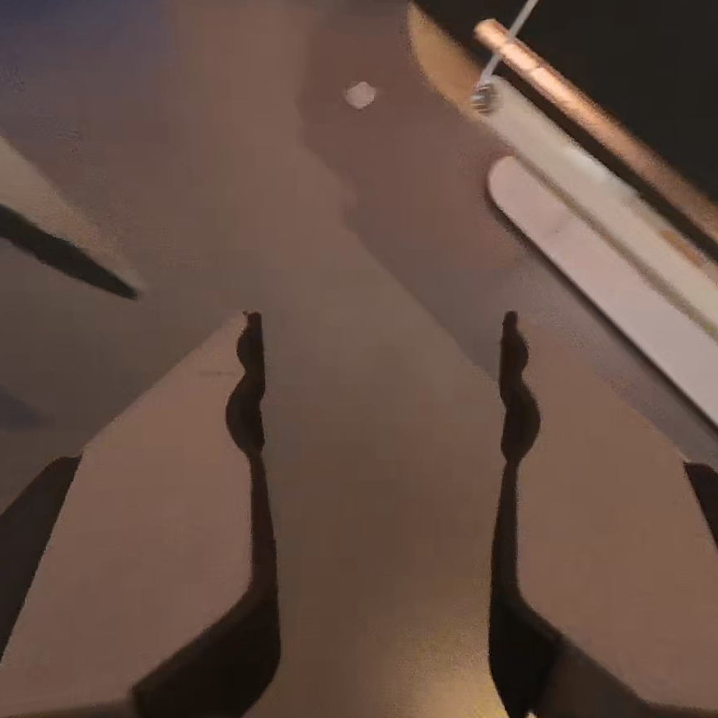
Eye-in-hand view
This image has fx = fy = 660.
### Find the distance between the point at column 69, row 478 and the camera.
8.9 cm

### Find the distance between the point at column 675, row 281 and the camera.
23.6 cm

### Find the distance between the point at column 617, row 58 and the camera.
25.2 cm

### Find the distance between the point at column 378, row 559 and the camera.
25.6 cm

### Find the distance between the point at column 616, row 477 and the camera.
8.7 cm

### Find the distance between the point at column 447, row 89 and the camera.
29.6 cm

